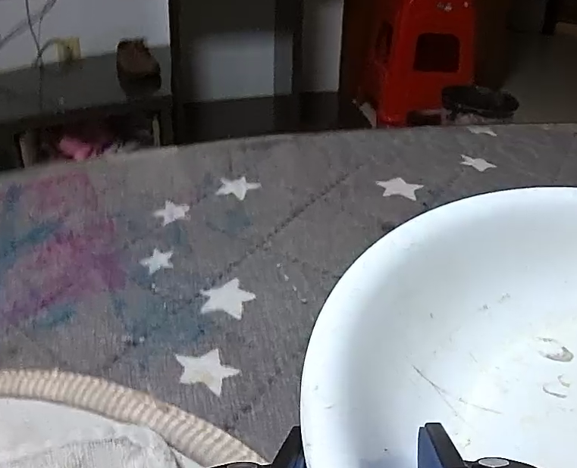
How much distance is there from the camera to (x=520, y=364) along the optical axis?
17.3 cm

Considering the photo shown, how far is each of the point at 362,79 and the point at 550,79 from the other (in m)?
1.12

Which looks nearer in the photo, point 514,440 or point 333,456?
point 333,456

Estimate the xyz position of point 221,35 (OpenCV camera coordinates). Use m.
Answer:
(-0.241, -0.676, 1.833)

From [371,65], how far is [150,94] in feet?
2.98

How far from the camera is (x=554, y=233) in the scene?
18.9cm

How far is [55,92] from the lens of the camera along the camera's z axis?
1.50 meters

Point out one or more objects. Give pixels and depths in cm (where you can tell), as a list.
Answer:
- grey star-patterned table cover (141, 278)
- red stool (422, 50): 185.2 cm

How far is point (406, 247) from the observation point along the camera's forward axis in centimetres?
17.1

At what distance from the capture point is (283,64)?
192.8 centimetres

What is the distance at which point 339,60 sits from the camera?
199.3 cm

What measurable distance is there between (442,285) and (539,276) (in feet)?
0.14

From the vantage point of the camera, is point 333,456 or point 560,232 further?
point 560,232

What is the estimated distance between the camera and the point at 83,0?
67.45 inches

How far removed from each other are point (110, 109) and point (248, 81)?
2.140ft

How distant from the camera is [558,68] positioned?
2697mm

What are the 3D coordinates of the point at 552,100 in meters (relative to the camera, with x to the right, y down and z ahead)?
(1.139, -0.623, 2.261)

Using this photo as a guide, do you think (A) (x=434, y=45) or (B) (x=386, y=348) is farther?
(A) (x=434, y=45)
